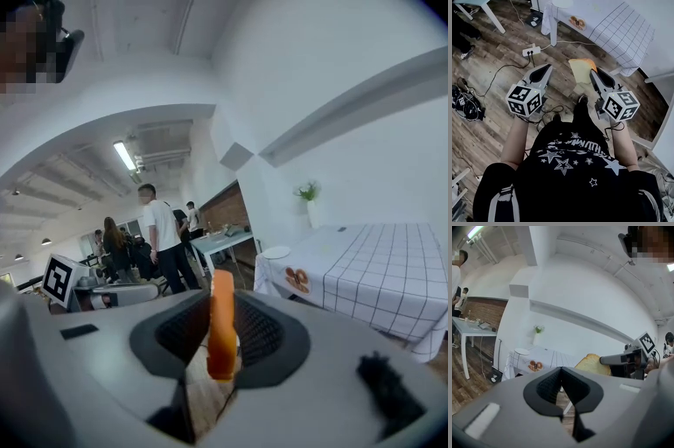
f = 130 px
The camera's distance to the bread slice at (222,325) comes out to 9 cm.
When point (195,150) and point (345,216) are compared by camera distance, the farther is point (195,150).
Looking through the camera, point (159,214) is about 146 cm away.
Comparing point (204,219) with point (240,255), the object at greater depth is point (204,219).
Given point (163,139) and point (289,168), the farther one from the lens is point (163,139).
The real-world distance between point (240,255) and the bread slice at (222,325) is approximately 250 cm.
